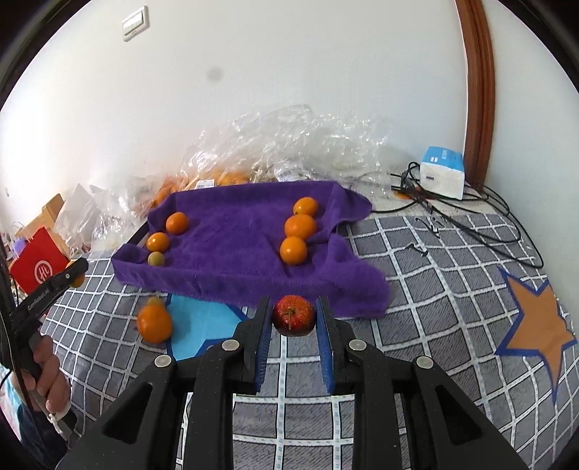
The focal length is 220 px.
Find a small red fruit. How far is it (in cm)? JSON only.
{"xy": [294, 313], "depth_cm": 10.5}
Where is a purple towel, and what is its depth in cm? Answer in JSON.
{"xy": [226, 260], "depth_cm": 27.7}
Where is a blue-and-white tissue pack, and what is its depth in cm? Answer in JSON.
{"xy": [441, 167], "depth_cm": 31.1}
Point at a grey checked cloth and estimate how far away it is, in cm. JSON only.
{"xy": [451, 310], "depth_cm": 16.7}
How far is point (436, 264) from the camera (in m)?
0.22
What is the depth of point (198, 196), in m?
0.39
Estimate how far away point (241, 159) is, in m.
0.43
